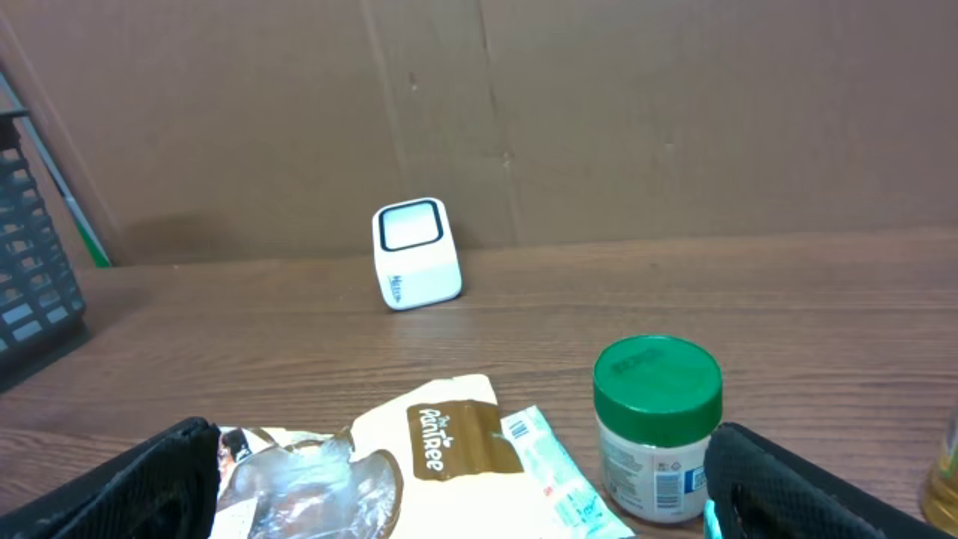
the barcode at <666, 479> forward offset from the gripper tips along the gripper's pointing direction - 10.7 centimetres.
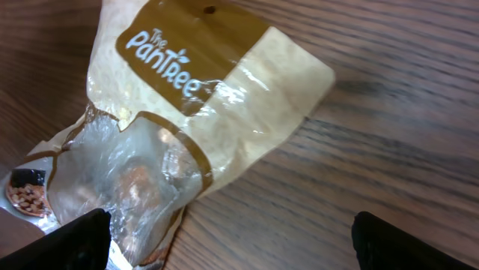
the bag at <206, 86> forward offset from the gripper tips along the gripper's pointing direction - 5.2 centimetres.
